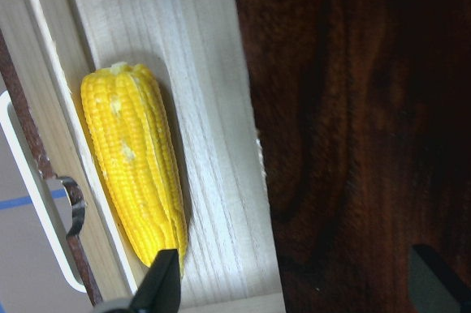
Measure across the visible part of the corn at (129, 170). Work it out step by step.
Real span ~ 5.3 cm
Edges: (103, 178), (174, 159)
Span in pixels = sqrt((174 - 103)**2 + (178 - 159)**2) = 73 px
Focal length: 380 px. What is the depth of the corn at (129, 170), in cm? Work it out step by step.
Distance = focal length * real span / span in pixels = 380 * 5.3 / 73 = 27.6 cm
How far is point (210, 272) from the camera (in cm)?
35.1
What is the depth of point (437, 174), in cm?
22.1
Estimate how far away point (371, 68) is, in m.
0.203
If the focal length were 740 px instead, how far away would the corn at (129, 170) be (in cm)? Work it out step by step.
Distance = focal length * real span / span in pixels = 740 * 5.3 / 73 = 53.7 cm
